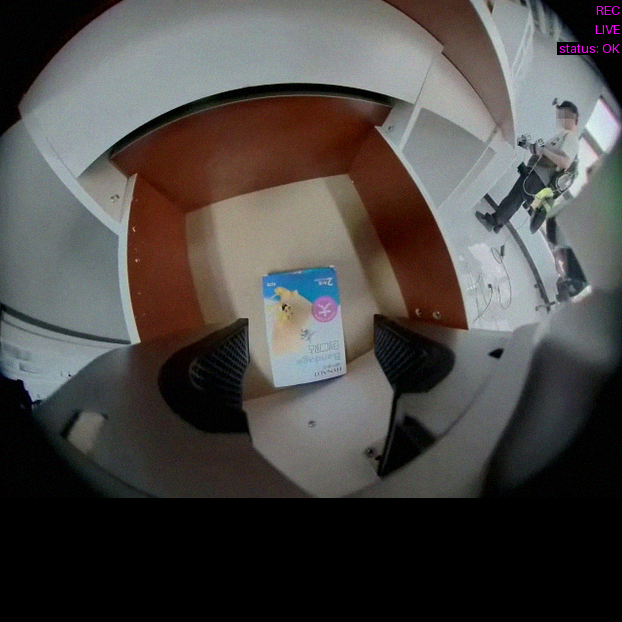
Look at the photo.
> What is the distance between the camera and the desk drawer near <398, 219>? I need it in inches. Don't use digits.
Seven inches
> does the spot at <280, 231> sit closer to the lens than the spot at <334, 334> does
No
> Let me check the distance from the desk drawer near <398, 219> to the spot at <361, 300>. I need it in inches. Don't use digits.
Five inches
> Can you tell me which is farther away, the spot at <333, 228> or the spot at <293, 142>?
The spot at <333, 228>
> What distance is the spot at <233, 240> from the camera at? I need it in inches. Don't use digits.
Eight inches
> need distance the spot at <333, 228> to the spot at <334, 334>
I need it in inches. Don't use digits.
Six inches
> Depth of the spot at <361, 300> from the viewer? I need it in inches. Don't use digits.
Eight inches
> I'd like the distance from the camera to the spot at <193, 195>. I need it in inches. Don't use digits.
Six inches
